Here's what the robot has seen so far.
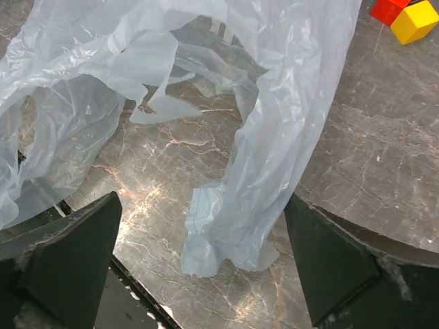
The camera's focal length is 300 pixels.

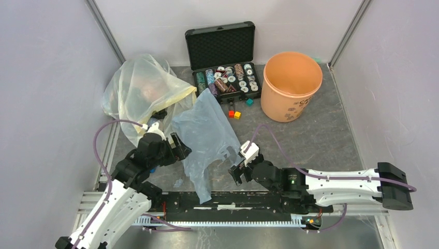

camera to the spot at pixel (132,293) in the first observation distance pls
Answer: Approx. 24.2 centimetres
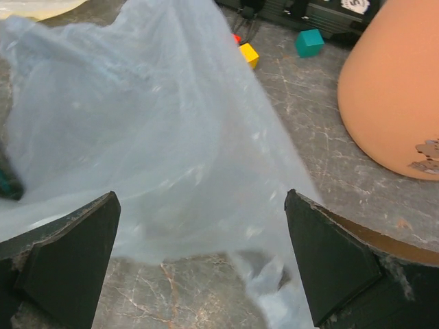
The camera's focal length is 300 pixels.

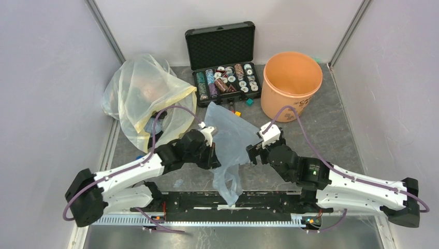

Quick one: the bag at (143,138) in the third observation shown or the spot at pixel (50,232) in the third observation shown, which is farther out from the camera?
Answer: The bag at (143,138) in the third observation shown
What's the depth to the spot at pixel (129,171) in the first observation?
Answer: Approx. 27.1 centimetres
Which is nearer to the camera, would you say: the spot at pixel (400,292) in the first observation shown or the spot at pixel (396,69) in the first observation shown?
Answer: The spot at pixel (400,292) in the first observation shown
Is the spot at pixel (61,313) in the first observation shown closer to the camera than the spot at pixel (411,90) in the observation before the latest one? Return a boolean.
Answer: True
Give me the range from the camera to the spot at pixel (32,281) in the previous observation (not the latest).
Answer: Approx. 7.2 centimetres
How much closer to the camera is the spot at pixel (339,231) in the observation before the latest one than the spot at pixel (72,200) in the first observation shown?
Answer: 16.8 centimetres
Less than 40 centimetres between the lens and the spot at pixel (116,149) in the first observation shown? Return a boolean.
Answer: True
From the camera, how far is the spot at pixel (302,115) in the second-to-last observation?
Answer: Approx. 39.0 centimetres
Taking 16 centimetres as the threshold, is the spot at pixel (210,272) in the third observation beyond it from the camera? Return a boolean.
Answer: True
